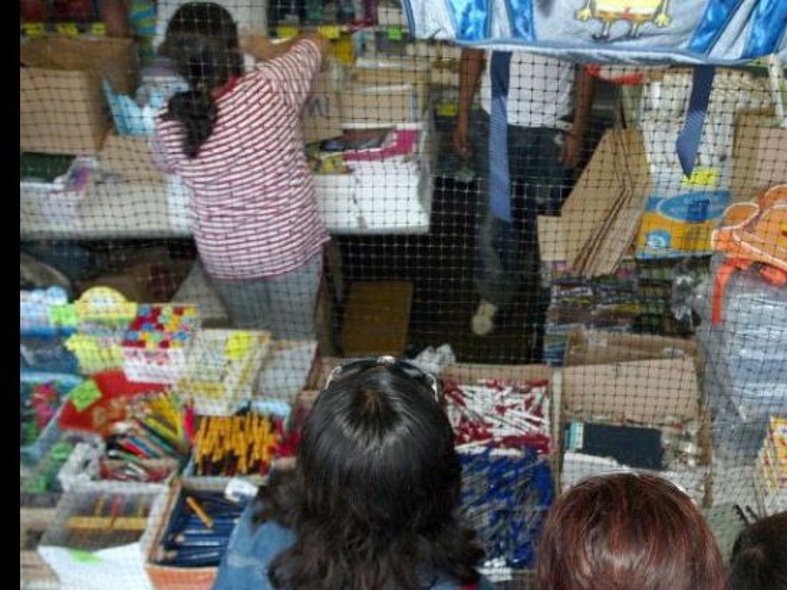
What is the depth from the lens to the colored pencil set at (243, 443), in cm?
261.1
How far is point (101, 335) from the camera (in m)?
2.734
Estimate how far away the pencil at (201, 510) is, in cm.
244.2
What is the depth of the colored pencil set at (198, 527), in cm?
241.0
